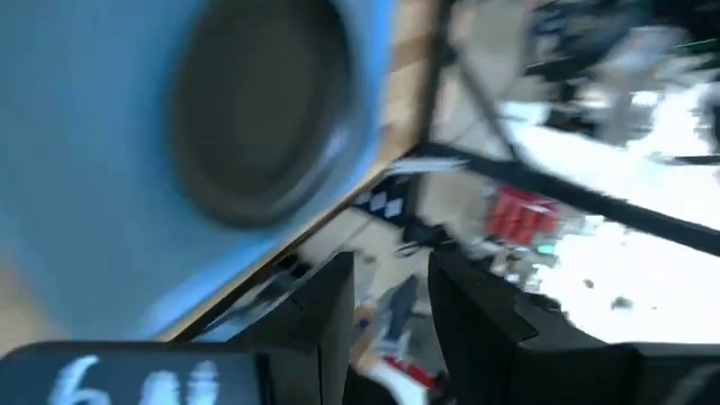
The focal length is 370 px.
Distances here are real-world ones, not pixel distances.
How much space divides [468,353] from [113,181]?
291 millimetres

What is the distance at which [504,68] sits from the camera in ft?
11.081

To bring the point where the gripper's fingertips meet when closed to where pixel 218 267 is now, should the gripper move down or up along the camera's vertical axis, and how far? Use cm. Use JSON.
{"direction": "down", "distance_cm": 4.9}

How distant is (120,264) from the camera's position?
0.303m

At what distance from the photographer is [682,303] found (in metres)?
3.346

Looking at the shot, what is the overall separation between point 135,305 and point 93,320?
0.113ft

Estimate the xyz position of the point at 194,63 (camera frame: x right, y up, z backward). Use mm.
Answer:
(-135, 114, -289)

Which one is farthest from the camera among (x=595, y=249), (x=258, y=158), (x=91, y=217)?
(x=595, y=249)

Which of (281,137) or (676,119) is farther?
(676,119)

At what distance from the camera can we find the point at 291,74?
0.386 m

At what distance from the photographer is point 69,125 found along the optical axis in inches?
9.19

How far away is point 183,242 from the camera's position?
1.148ft

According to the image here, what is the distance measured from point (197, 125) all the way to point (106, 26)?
3.78 inches

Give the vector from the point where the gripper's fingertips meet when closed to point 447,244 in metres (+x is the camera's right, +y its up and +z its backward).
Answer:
(0.192, -0.074, -0.761)

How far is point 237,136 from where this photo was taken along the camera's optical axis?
355mm

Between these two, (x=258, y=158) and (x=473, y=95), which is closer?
(x=258, y=158)

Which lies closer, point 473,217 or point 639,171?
point 639,171

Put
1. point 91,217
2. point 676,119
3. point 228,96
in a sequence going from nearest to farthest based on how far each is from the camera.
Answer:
point 91,217
point 228,96
point 676,119

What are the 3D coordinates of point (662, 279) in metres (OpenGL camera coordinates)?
(2.864, -0.706, -3.444)

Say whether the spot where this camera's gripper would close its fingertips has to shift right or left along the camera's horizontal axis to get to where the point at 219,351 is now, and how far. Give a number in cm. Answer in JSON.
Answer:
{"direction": "left", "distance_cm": 2.4}

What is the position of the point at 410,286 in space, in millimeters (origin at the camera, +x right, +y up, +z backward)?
(356, -604, -2735)

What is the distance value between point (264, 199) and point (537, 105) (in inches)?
153.01

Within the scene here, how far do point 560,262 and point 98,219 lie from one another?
445.4 cm

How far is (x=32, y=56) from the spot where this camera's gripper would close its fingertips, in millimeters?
245

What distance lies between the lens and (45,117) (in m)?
0.221

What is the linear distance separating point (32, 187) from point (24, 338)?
116 millimetres

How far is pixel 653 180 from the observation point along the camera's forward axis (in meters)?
3.071
